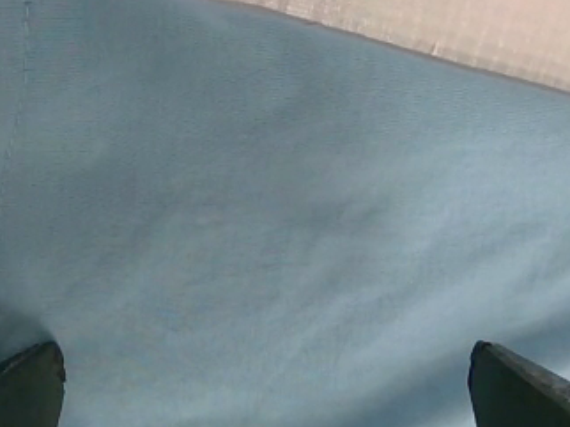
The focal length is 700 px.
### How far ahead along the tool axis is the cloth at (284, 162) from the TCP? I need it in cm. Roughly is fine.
3cm

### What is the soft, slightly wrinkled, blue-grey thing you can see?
It's a piece of cloth.

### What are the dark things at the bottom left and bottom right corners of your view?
They look like the fingers of my gripper.

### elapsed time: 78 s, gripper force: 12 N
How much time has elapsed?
78 seconds have elapsed.

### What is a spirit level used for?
It's used to check whether a surface is perfectly horizontal or vertical.

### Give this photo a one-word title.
Fabric

